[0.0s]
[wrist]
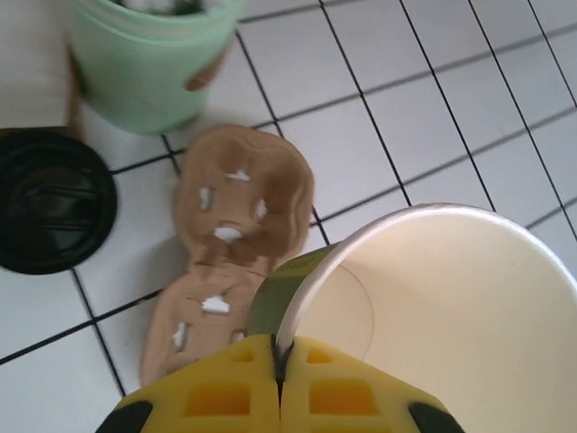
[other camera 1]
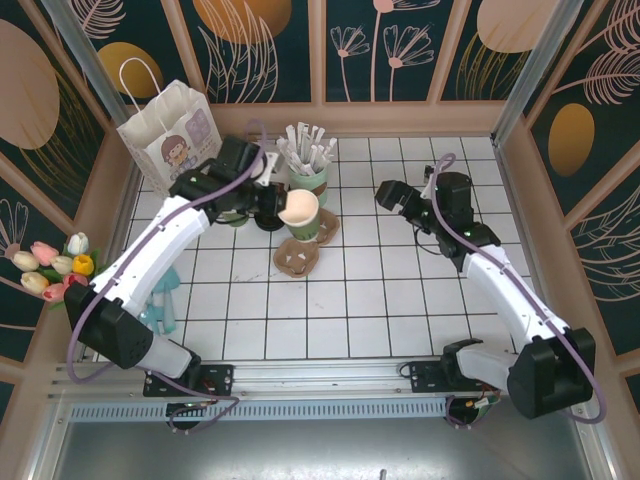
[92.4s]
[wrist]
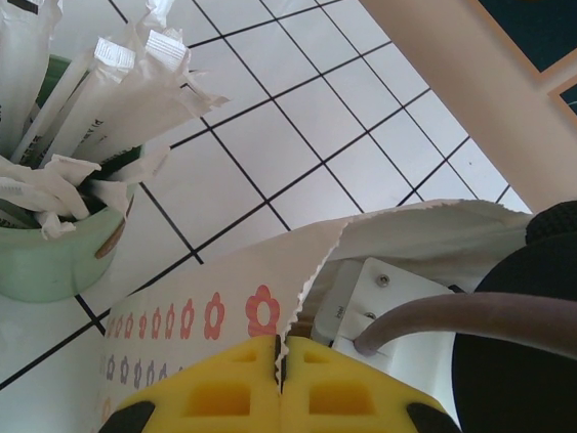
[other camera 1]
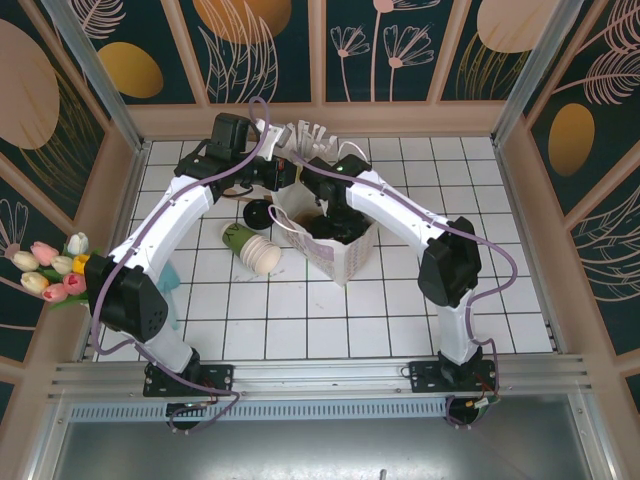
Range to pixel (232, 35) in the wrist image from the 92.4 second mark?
49.9cm
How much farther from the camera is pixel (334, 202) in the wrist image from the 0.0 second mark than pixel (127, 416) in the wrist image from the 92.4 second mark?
31.7cm
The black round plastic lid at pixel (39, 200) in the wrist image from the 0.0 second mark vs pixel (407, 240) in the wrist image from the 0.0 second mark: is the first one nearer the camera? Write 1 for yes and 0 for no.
0
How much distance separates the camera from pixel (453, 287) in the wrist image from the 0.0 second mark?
13.4cm
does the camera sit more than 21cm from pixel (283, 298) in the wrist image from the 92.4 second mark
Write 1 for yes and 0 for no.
0
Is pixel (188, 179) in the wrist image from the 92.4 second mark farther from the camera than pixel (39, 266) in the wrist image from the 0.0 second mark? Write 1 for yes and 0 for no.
1
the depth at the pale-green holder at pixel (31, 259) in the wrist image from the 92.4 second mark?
20.8cm
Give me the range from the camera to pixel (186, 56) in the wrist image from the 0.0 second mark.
22.2cm
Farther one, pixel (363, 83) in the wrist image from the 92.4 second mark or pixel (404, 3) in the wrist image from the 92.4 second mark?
pixel (404, 3) in the wrist image from the 92.4 second mark
